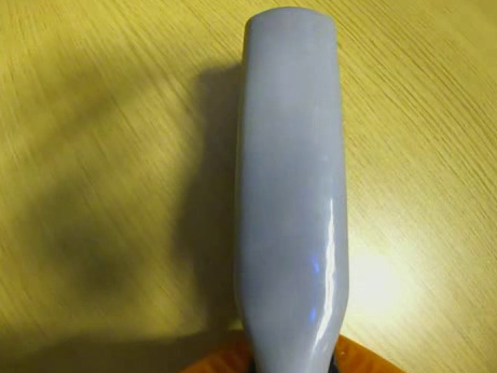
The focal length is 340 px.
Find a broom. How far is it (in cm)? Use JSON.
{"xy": [290, 188], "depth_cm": 9.4}
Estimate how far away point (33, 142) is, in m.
0.125
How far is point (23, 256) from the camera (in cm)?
11.6
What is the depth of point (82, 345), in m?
0.115
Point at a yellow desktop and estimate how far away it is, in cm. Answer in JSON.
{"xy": [39, 114], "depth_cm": 12.8}
